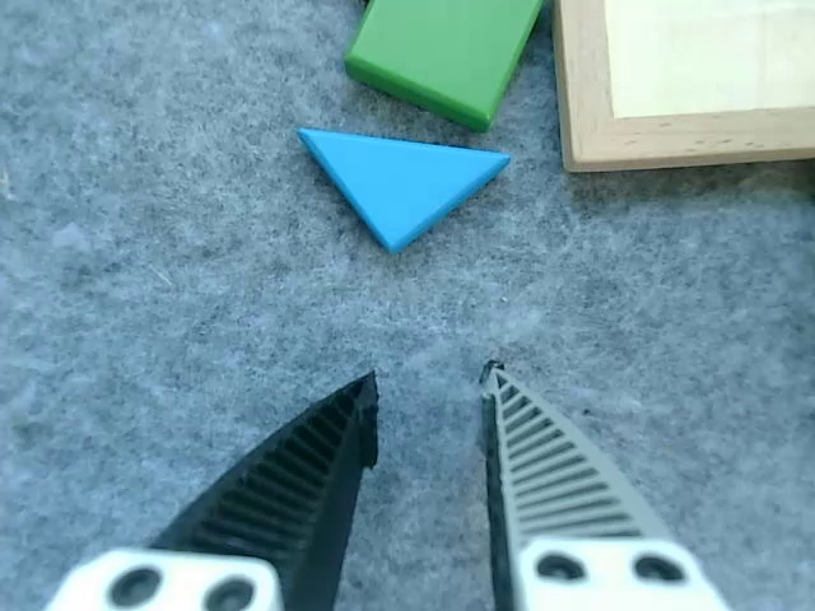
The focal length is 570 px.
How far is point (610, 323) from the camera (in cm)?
12.8
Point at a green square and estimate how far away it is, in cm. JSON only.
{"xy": [446, 56], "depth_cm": 12.1}
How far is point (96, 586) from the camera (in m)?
0.069
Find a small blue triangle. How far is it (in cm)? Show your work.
Pixel: (403, 185)
Opposite edges: (391, 250), (404, 141)
Apparent size = sqrt((404 - 391)^2 + (250 - 141)^2) = 110 px
Actual size ≈ 2.3 cm
Distance from the camera = focal length * actual size / apparent size = 570 * 2.3 / 110 = 11.9 cm
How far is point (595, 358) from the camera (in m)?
0.127
